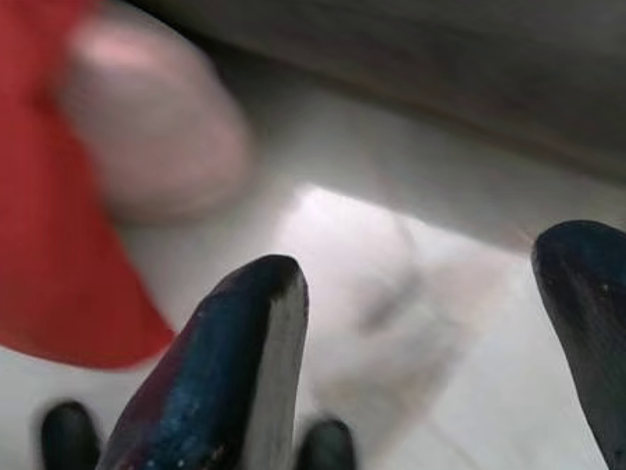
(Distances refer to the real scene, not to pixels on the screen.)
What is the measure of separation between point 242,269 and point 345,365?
0.555 metres

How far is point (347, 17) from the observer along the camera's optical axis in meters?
0.334

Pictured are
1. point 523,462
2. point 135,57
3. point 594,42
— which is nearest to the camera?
point 594,42

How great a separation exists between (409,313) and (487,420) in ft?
0.466

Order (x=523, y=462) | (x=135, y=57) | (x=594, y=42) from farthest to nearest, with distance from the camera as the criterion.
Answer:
(x=523, y=462), (x=135, y=57), (x=594, y=42)

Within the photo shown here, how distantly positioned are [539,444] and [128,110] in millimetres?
518

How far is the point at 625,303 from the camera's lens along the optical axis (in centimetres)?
6.7

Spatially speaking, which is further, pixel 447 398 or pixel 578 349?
pixel 447 398

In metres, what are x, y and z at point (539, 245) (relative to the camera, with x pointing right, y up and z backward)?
(0.040, -0.002, -0.096)

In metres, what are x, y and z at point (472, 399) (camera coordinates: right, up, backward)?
(0.174, -0.180, -0.598)

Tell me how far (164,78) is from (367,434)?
16.50 inches

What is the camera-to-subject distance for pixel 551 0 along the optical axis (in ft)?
0.824

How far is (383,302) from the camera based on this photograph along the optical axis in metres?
0.622

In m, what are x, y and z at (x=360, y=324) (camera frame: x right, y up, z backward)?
(0.054, -0.100, -0.624)

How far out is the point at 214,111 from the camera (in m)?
0.506

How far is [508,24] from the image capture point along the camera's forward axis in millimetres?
282

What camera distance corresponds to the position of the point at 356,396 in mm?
617

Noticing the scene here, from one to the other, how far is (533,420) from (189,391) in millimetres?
611

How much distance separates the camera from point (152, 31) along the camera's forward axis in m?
0.396

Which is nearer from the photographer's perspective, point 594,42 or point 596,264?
point 596,264

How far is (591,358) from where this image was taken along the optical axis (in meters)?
0.078

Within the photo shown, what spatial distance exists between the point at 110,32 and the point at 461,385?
0.475 m

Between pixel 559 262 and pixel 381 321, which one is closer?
pixel 559 262
